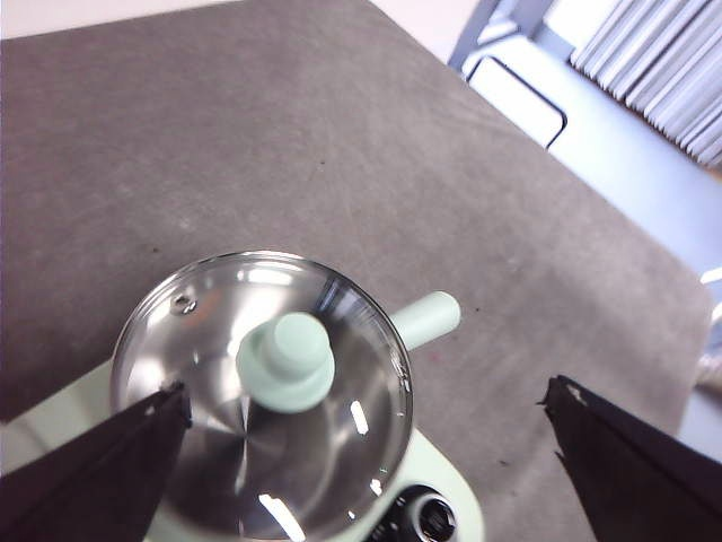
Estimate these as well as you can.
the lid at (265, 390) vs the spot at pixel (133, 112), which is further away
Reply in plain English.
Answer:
The spot at pixel (133, 112) is the farther one.
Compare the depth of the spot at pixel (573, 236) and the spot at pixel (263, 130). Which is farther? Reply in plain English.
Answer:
The spot at pixel (573, 236) is further away.
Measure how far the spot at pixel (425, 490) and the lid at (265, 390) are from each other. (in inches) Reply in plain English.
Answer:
About 6.5 in apart.
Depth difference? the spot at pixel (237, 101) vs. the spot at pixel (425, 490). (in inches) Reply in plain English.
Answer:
Depth difference is 10.0 in.
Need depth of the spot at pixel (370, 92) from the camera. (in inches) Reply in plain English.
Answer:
Roughly 28.4 in.
